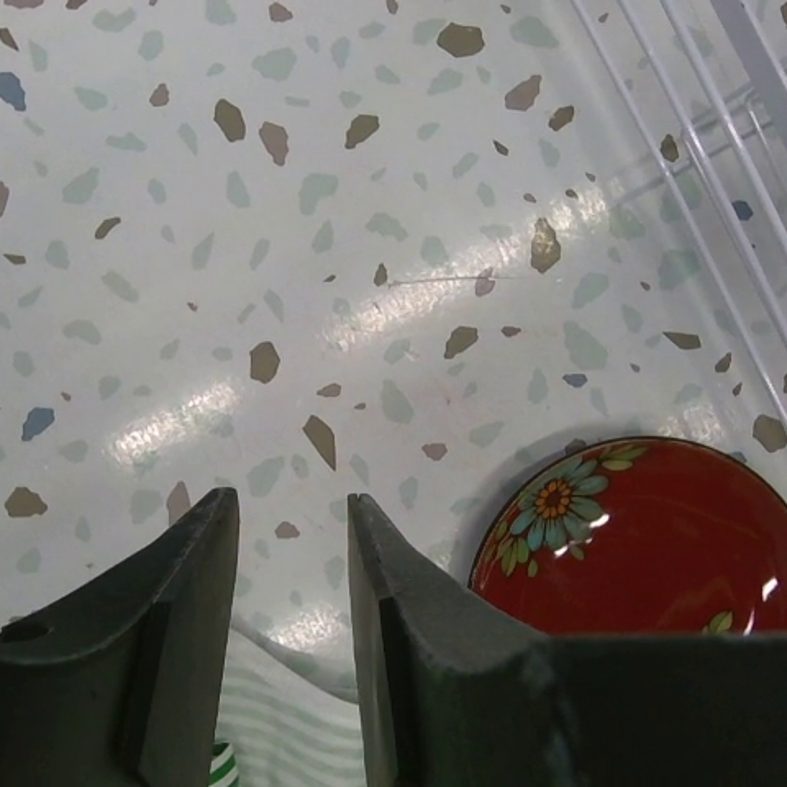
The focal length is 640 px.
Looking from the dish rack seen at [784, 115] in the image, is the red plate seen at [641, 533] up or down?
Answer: Down
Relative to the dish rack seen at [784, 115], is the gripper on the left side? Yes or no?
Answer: Yes
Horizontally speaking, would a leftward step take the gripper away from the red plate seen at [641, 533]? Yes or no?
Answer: Yes
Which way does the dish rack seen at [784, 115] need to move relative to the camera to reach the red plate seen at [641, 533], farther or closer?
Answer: Farther
